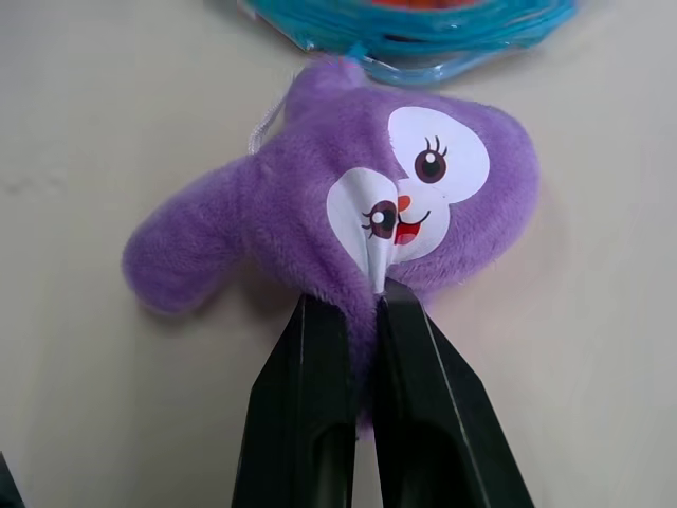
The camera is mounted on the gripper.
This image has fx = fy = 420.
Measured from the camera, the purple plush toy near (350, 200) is 87 millimetres away.
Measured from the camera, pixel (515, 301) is 127 millimetres away.
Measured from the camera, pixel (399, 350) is 65 millimetres away.
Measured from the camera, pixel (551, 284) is 129 millimetres away.
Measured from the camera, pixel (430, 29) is 154 millimetres away.
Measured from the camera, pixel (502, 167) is 106 millimetres away.
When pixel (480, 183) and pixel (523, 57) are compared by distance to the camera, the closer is pixel (480, 183).
